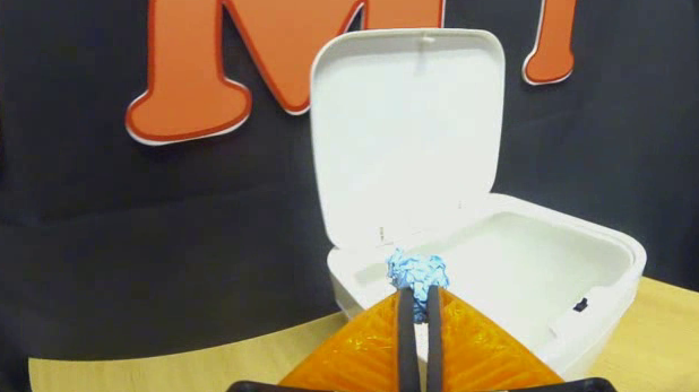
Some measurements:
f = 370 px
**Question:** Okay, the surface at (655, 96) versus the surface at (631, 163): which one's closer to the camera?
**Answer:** It looks like the surface at (655, 96) is nearer.

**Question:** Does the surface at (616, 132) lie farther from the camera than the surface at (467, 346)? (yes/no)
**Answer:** yes

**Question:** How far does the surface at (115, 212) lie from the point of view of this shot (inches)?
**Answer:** Close to 12.8 in.

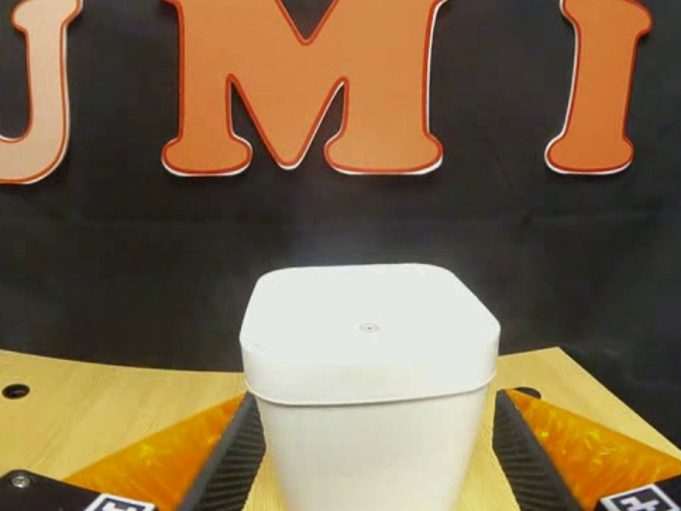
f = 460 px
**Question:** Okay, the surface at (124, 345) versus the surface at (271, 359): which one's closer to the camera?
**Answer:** It looks like the surface at (271, 359) is nearer.

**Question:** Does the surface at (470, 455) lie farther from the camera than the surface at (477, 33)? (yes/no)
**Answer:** no

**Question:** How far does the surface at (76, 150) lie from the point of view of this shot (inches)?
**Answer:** Close to 19.6 in.

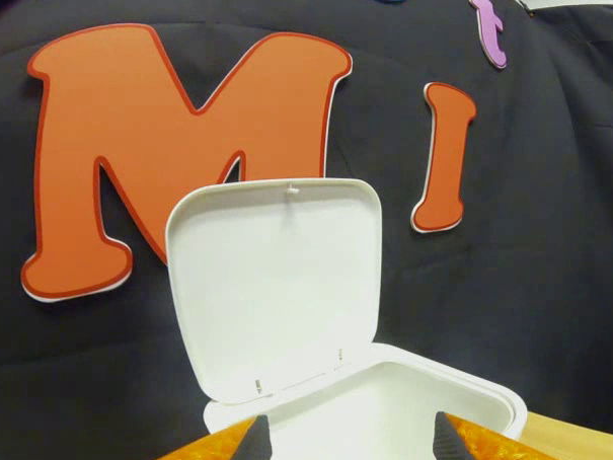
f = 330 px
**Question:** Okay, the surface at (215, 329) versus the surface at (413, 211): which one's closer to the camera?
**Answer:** It looks like the surface at (215, 329) is nearer.

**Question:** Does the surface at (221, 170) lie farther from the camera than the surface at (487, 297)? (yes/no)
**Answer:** no

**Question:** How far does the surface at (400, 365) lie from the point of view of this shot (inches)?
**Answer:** Close to 11.2 in.

